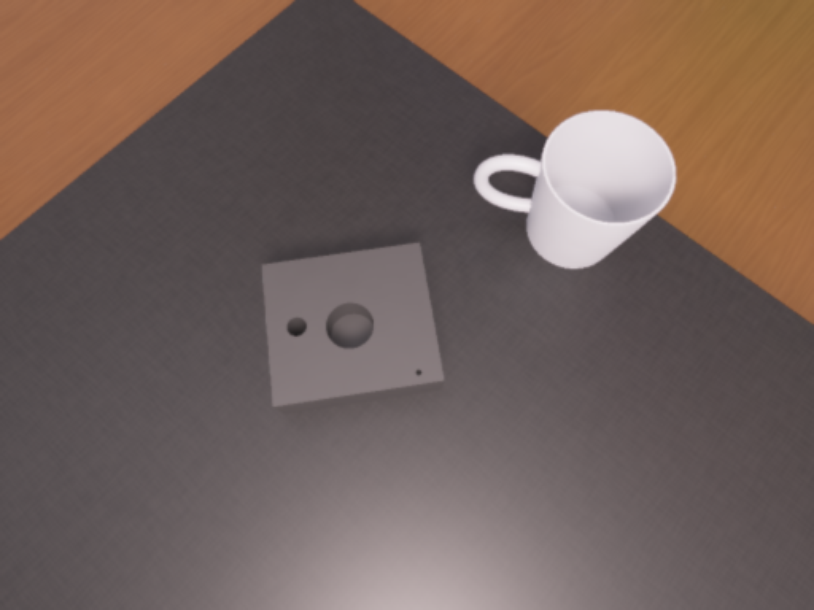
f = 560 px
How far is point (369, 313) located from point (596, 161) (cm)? 20.9 centimeters
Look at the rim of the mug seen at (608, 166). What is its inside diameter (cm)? 8.4 centimeters
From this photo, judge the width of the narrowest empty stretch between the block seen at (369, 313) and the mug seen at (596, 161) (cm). 6.1 centimeters
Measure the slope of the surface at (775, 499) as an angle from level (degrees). 0 deg
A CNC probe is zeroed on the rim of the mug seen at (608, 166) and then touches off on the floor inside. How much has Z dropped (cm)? 8.3 centimeters
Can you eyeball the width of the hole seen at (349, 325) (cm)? 3.3 centimeters
